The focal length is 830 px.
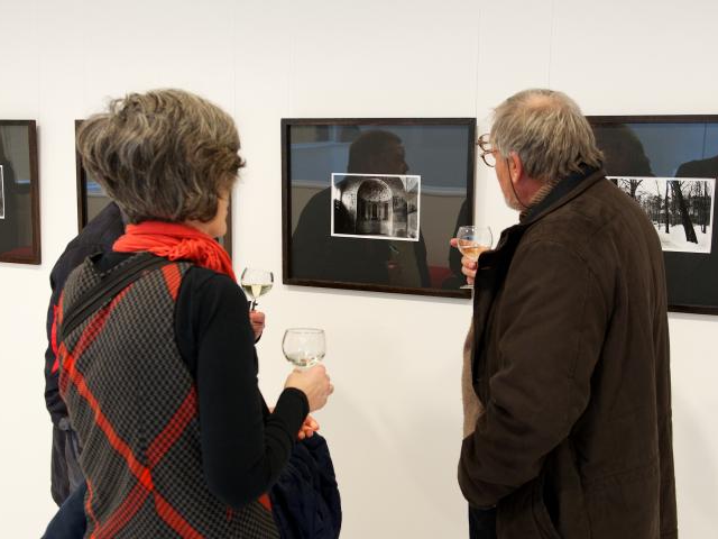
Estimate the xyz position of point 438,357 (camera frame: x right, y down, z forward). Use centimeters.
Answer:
(25, 28, 262)

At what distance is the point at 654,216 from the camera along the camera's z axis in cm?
229

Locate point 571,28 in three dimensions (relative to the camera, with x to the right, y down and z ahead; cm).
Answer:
(59, -67, 232)

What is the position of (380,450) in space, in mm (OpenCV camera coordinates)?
(72, 601, 2746)

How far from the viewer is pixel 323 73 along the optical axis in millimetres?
2623

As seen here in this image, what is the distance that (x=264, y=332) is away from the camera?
111 inches

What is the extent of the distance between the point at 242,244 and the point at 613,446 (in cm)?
152

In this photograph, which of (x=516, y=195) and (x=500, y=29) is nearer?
(x=516, y=195)

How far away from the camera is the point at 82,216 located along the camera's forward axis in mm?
3018

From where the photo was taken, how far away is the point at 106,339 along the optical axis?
4.28ft

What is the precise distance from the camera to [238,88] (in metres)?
2.76

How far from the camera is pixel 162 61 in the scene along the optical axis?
113 inches

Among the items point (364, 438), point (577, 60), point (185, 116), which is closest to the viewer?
point (185, 116)

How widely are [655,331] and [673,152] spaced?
25.0 inches

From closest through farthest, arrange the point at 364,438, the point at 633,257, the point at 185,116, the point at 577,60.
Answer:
the point at 185,116 < the point at 633,257 < the point at 577,60 < the point at 364,438

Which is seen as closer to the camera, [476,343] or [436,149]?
[476,343]

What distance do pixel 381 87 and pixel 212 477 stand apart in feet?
5.22

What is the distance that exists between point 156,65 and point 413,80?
0.95m

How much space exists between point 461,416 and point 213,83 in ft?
4.50

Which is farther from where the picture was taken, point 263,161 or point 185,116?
point 263,161

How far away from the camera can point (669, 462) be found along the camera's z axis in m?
1.94

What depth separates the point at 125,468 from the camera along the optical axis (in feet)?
4.33

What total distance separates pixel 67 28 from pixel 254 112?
0.83 metres
